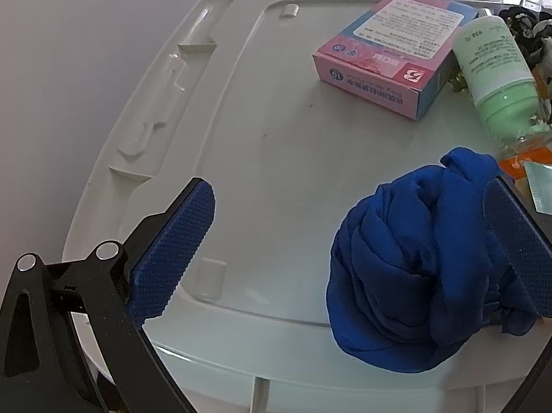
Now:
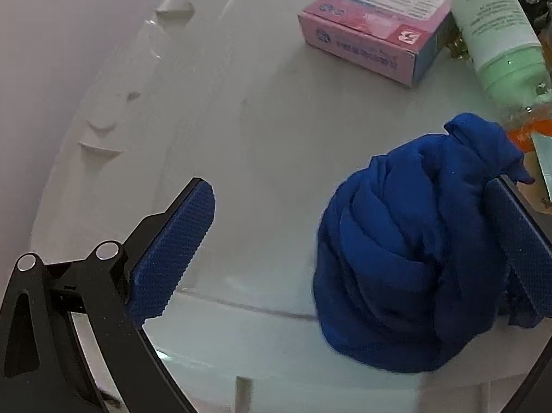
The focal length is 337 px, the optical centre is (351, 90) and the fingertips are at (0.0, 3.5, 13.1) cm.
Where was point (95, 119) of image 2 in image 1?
[124, 146]
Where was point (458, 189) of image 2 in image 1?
[448, 211]
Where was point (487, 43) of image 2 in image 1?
[484, 80]
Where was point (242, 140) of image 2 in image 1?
[261, 167]
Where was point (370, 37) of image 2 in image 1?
[379, 76]
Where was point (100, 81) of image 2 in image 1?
[128, 111]
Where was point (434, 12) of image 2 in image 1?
[437, 51]
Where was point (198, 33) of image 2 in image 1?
[219, 67]
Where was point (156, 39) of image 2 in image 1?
[179, 72]
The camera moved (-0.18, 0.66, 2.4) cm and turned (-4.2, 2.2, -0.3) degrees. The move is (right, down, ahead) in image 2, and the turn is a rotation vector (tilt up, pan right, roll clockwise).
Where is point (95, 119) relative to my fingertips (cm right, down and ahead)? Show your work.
In image 1: (124, 146)
Lens distortion: too large to triangulate
Estimated depth: about 21.0 cm
Right of the camera: about -20.3 cm
Down from the camera: about 2.3 cm
From the fingertips = (right, down, depth) - fingertips = (-20.3, 2.3, 21.0) - (0.0, 3.5, 13.1) = (-20.3, -1.2, 7.9) cm
Between the fingers? no
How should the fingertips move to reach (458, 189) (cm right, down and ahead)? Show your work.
In image 1: (448, 211)
Lens distortion: large, but it has little effect on this depth
Without the rotation = (448, 211) rotated by (4.2, -2.2, 0.3) degrees = (432, 183)
Disparity in x = 432 - 458 = -26 px
Pixels from centre = 432 - 351 = 81 px
Depth = (focal length * move right - pixels from centre * move ahead) / disparity = (337 * (-0.18) - 81 * 2.4) / (-26) = (-60.66 - 194.4) / (-26) = -255.06 / (-26) = 9.8 cm
Right of the camera: about 3.3 cm
Down from the camera: about 3.1 cm
From the fingertips = (right, down, depth) - fingertips = (3.3, 3.1, 9.8) - (0.0, 3.5, 13.1) = (3.3, -0.4, -3.3) cm
Between the fingers? maybe
